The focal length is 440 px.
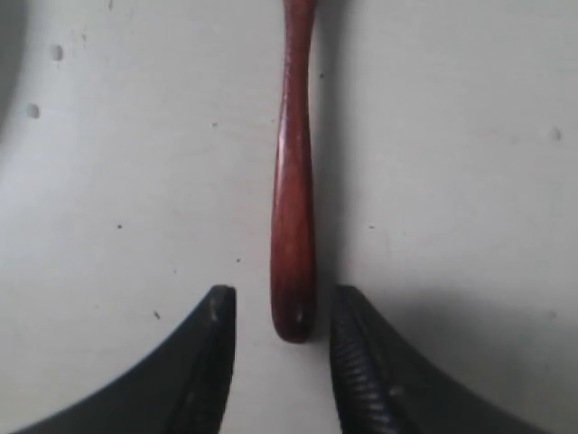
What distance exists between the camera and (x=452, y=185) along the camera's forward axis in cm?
14.0

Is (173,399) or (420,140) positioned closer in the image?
(173,399)

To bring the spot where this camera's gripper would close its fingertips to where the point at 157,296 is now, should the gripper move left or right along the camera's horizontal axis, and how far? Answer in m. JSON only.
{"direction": "left", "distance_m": 0.043}

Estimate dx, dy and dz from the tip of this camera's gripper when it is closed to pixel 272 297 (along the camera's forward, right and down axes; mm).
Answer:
(19, -4, -1)

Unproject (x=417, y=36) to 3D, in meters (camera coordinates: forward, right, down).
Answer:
(0.139, 0.040, -0.050)

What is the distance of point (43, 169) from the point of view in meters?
0.150

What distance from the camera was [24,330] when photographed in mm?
153

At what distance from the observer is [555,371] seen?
14.0cm

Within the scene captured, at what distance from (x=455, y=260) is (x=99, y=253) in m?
0.116

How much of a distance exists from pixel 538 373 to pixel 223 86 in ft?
0.442

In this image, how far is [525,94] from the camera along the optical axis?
0.451ft

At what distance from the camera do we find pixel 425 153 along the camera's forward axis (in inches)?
5.52

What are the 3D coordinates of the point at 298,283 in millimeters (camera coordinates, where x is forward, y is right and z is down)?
(135, 3, 26)

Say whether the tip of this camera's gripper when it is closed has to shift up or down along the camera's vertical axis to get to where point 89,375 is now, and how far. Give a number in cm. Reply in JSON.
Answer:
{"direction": "down", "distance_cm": 2.8}

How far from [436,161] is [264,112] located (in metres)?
0.057

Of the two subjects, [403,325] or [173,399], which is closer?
[173,399]

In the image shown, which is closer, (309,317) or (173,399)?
(173,399)

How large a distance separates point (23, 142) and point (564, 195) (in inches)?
6.87

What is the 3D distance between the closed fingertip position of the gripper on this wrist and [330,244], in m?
0.032

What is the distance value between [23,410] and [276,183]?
11.8cm

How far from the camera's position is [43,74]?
0.487 ft

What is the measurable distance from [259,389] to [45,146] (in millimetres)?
107

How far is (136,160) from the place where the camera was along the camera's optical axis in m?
0.147

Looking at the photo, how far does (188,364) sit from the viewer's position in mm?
78

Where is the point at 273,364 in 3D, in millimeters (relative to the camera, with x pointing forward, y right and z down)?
(147, -5, 55)
